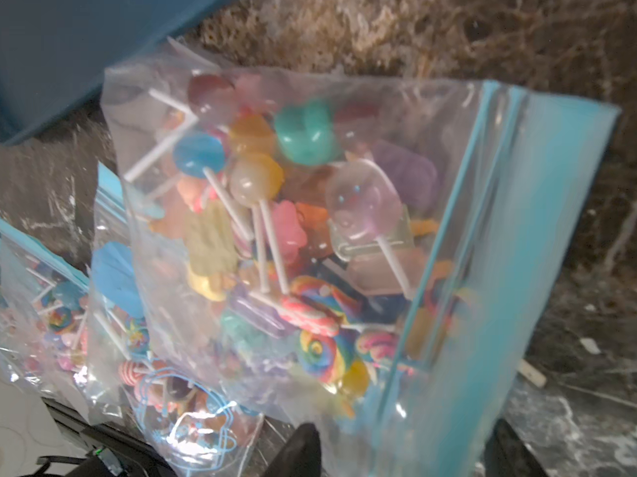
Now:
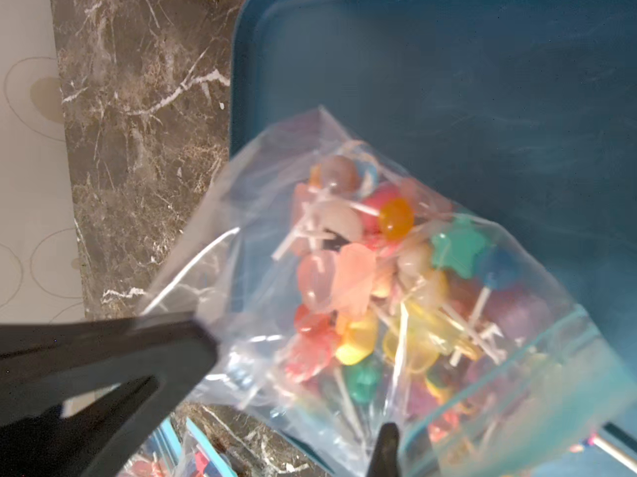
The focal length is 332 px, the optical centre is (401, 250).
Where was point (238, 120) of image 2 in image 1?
out of view
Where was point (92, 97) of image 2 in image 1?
out of view
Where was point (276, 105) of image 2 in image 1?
out of view
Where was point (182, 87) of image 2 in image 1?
out of view
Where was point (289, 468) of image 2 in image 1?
[72, 201]
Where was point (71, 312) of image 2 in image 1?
out of view
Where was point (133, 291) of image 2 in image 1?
out of view
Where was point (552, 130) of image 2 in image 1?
out of view
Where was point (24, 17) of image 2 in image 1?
out of view
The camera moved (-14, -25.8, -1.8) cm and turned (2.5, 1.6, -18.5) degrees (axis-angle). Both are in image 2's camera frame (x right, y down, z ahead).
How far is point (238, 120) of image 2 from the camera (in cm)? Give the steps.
Match in image 1: out of view, so can't triangulate
Depth by eye ≈ 22.3 cm
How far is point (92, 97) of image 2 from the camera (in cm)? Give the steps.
Match in image 1: out of view, so can't triangulate
Depth by eye ≈ 37.0 cm
